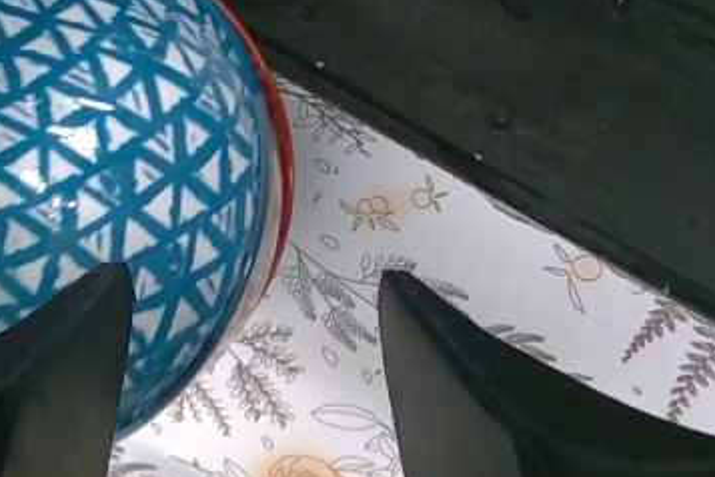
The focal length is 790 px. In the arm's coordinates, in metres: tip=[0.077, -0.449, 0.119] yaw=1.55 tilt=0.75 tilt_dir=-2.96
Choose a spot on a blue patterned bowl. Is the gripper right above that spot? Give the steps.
Blue patterned bowl: pixel (69, 123)
Going straight down, the gripper lands at: (266, 267)
Error right in the picture ≈ -0.055 m
Error up in the picture ≈ 0.028 m
Picture right, in the arm's axes = (cos(yaw), sin(yaw)) = (cos(1.55), sin(1.55)) = (0.021, 1.000)
Picture up, in the arm's axes = (-sin(yaw), cos(yaw)) = (-1.000, 0.021)
Move = error right · picture right + error up · picture up = -0.055 · (0.021, 1.000) + 0.028 · (-1.000, 0.021) = (-0.029, -0.054) m
Goal = tip + move = (0.077, -0.449) + (-0.029, -0.054) = (0.048, -0.503) m
Distance to move = √((-0.029)² + (-0.054)²) = 0.061 m
Lined up (within 0.02 m)? 0.061 ≥ 0.02, so no
